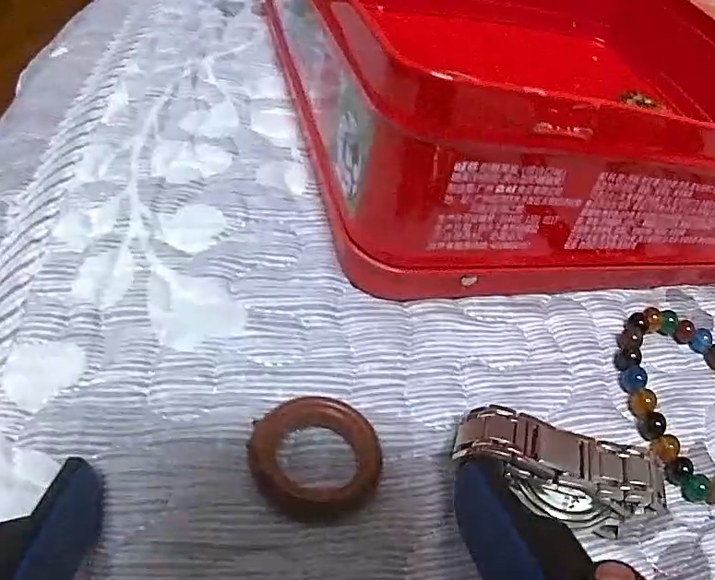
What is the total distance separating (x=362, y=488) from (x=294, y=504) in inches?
0.59

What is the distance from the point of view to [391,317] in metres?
0.155

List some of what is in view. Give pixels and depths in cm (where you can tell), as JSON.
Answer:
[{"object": "grey leaf-patterned cloth", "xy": [130, 238], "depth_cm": 15.6}, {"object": "brown ring", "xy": [315, 445]}, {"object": "red tin box", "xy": [601, 201], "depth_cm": 14.4}, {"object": "silver watch", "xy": [573, 479], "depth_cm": 11.7}]

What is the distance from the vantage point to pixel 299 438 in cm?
12.6

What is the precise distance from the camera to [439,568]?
0.364ft

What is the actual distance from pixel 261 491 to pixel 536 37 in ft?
1.084

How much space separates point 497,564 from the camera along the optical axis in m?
0.089

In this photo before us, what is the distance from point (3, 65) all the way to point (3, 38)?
0.578 feet

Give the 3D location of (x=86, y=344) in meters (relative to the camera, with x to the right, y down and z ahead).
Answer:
(-0.067, 0.013, 0.130)

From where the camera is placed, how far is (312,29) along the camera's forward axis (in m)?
0.176

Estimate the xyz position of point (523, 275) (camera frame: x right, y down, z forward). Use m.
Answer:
(0.049, -0.005, 0.162)

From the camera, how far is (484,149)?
0.123 metres

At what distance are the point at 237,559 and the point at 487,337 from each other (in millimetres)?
90

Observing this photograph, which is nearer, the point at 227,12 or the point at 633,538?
the point at 633,538

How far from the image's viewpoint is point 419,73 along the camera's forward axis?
0.111m

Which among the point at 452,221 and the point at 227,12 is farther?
the point at 227,12

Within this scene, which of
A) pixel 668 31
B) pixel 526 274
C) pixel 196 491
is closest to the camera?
pixel 196 491

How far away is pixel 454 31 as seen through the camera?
0.308 m
